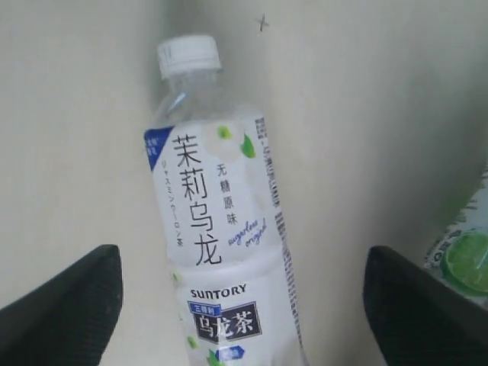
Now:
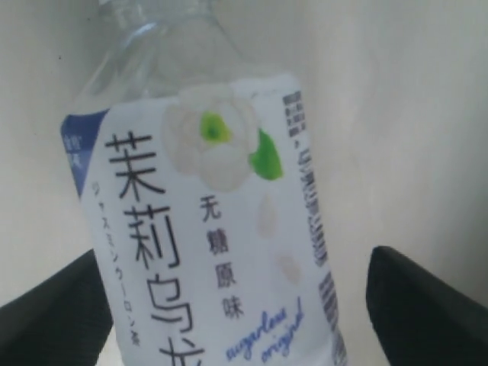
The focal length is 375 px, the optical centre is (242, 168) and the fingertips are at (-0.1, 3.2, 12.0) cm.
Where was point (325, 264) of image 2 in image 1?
[278, 207]
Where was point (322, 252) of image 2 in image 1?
[276, 200]
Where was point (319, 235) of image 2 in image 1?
[274, 191]
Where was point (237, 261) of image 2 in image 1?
[234, 196]
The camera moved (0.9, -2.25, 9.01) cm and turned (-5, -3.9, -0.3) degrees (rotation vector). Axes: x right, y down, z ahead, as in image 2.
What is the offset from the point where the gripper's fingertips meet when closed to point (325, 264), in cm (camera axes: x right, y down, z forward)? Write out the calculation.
Same point in image 1: (278, 207)
Lens distortion: small
With the camera's turn undone = (278, 207) rotated by (5, 3.9, 0.3) degrees = (304, 175)
Parallax in y = 175 - 264 = -89 px
Pixels from centre = 175 - 168 = 7 px
Depth = (focal length · move down - pixels from centre · move ahead) / parallax = (375 · (-2.25) - 7 · 9.01) / (-89) = (-843.75 - 63.07) / (-89) = -906.82 / (-89) = 10.2 cm
Right of the camera = (x - centre x) · depth / focal length = (325 - 242) · 10.2 / 375 = 2.3 cm
Down from the camera = (y - centre y) · depth / focal length = (264 - 168) · 10.2 / 375 = 2.6 cm
Offset = (right, down, depth) - fingertips = (2.3, 2.6, 10.2) - (-0.1, 3.2, 12.0) = (2.4, -0.6, -1.8) cm
If I closed now, would that point be between the fingertips? maybe
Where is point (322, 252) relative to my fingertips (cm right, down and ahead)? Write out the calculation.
Same point in image 1: (276, 200)
Lens distortion: small
With the camera's turn undone = (276, 200) rotated by (5, 3.9, 0.3) degrees = (302, 168)
Parallax in y = 168 - 252 = -84 px
Pixels from centre = 168 - 168 = 0 px
Depth = (focal length · move down - pixels from centre · move ahead) / parallax = (375 · (-2.25) - 0 · 9.01) / (-84) = (-843.75 - 0) / (-84) = -843.75 / (-84) = 10.0 cm
Right of the camera = (x - centre x) · depth / focal length = (322 - 242) · 10.0 / 375 = 2.1 cm
Down from the camera = (y - centre y) · depth / focal length = (252 - 168) · 10.0 / 375 = 2.2 cm
Offset = (right, down, depth) - fingertips = (2.1, 2.2, 10.0) - (-0.1, 3.2, 12.0) = (2.2, -1.0, -2.0) cm
If I closed now, would that point be between the fingertips? maybe
